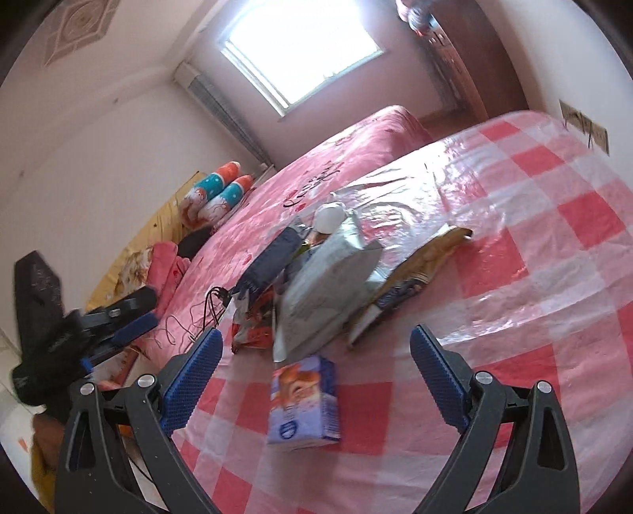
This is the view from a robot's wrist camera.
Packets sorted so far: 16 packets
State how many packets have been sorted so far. 16 packets
What's the z-distance of the spot at pixel (x=151, y=291) from the camera (centimetres)? 15
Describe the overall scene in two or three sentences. A gripper with blue pads is open over a surface covered by a checked plastic sheet, where a small box and several packets are clustered together. Behind it is a bed with pink bedding, and a bright window lights the room. A second black gripper device is visible on the left.
What's the range from the camera to the small purple box seen at (x=303, y=399) (centimetres)? 16
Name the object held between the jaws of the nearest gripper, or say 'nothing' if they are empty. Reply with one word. Nothing
Can you tell how far the spot at pixel (x=393, y=83) is from the camera (centimetres)? 185
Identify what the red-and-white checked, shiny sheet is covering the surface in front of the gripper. A plastic tablecloth
what is distance between the spot at pixel (x=209, y=219) and the small purple box seen at (x=303, y=399)
Give it in centimetres. 207
